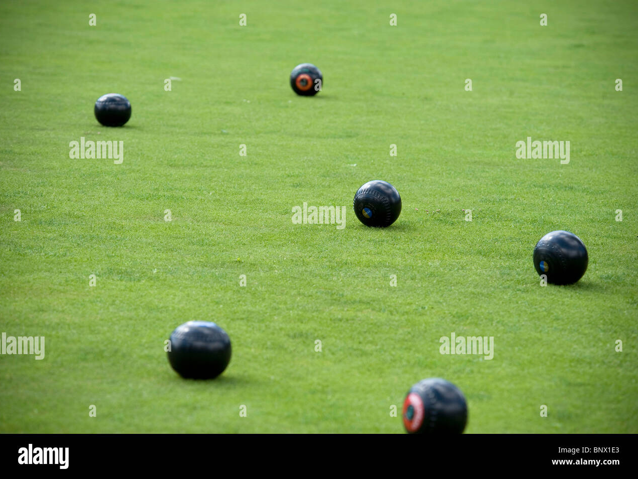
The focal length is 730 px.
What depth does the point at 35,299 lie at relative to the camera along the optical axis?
9694 mm

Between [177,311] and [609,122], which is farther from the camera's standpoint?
[609,122]

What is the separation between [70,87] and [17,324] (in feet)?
57.0

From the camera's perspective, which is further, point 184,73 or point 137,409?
point 184,73

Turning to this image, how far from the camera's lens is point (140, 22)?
38.3 m

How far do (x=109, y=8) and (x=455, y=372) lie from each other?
126 ft

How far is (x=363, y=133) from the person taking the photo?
20.1m

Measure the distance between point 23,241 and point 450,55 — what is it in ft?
82.8

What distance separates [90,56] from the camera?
30.0 m

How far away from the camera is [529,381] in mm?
8001

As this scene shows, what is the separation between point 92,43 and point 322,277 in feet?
84.4

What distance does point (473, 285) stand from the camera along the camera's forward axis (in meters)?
10.6

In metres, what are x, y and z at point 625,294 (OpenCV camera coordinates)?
(4.38, 0.79, 10.46)

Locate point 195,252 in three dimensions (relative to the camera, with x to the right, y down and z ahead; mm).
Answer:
(-1952, 198, 11609)

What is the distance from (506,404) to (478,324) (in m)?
1.96

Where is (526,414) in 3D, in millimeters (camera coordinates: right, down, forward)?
(2084, 1747, 7348)

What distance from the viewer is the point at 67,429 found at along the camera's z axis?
6866 millimetres

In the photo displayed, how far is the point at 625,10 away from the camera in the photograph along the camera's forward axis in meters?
42.9

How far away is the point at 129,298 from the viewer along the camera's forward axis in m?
9.81

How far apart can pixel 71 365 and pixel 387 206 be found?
626cm

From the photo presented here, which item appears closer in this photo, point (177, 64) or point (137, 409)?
point (137, 409)
